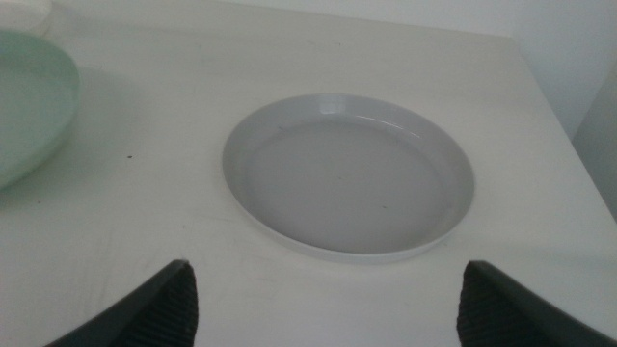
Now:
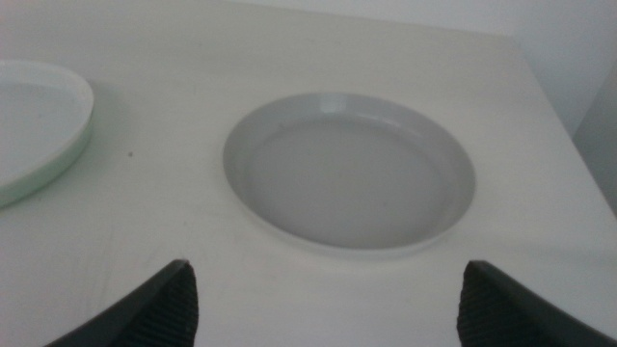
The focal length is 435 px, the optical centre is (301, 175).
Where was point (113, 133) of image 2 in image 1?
[112, 135]
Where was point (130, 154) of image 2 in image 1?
[129, 156]
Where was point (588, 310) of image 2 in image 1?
[588, 313]
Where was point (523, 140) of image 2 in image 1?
[522, 142]
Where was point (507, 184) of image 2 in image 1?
[507, 186]
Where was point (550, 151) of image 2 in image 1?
[550, 153]
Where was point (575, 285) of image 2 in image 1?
[574, 288]
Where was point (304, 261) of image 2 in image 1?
[303, 264]
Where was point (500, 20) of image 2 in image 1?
[500, 22]
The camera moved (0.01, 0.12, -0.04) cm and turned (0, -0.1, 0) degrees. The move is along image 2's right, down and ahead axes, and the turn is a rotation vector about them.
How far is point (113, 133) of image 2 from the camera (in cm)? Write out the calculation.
In image 1: (112, 135)
Lens distortion: small
With the camera's turn undone = (112, 135) rotated by (0, 0.1, 0) degrees = (113, 135)
Parallax in y = 135 - 133 = 2 px, too small to triangulate
Depth ~ 35.2 cm
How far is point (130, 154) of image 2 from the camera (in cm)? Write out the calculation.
In image 1: (129, 156)
Lens distortion: small
With the camera's turn undone = (129, 156) rotated by (0, 0.1, 0) degrees = (130, 156)
Parallax in y = 156 - 154 = 2 px, too small to triangulate
Depth ~ 33.3 cm
